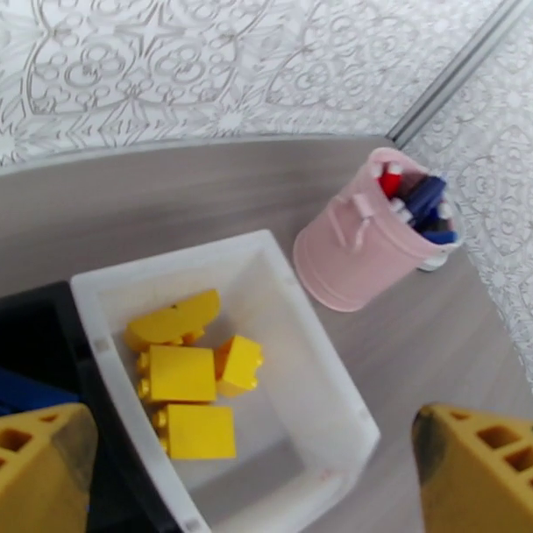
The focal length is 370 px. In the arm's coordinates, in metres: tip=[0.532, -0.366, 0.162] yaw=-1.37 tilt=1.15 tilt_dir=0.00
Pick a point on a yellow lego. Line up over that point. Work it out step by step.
Yellow lego: at (194, 431)
Spot straight below the gripper: (165, 453)
Error right in the picture ≈ 0.016 m
Error up in the picture ≈ 0.014 m
Picture right, in the arm's axes = (cos(yaw), sin(yaw)) = (cos(-1.37), sin(-1.37)) = (0.199, -0.980)
Picture up, in the arm's axes = (-sin(yaw), cos(yaw)) = (0.980, 0.199)
Move = error right * picture right + error up * picture up = 0.016 * (0.199, -0.980) + 0.014 * (0.980, 0.199) = (0.017, -0.013) m
Goal = tip + move = (0.532, -0.366) + (0.017, -0.013) = (0.549, -0.379) m
Length of the move = sqrt(0.017^2 + (-0.013)^2) = 0.021 m
Lined up to begin with (within 0.02 m)? 0.021 >= 0.02, so no
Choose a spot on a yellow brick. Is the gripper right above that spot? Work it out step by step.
Yellow brick: at (238, 358)
Spot straight below the gripper: (165, 453)
Error right in the picture ≈ 0.041 m
Error up in the picture ≈ 0.063 m
Picture right, in the arm's axes = (cos(yaw), sin(yaw)) = (cos(-1.37), sin(-1.37)) = (0.199, -0.980)
Picture up, in the arm's axes = (-sin(yaw), cos(yaw)) = (0.980, 0.199)
Move = error right * picture right + error up * picture up = 0.041 * (0.199, -0.980) + 0.063 * (0.980, 0.199) = (0.070, -0.028) m
Goal = tip + move = (0.532, -0.366) + (0.070, -0.028) = (0.602, -0.394) m
Length of the move = sqrt(0.070^2 + (-0.028)^2) = 0.075 m
Lined up (within 0.02 m)? 0.075 >= 0.02, so no
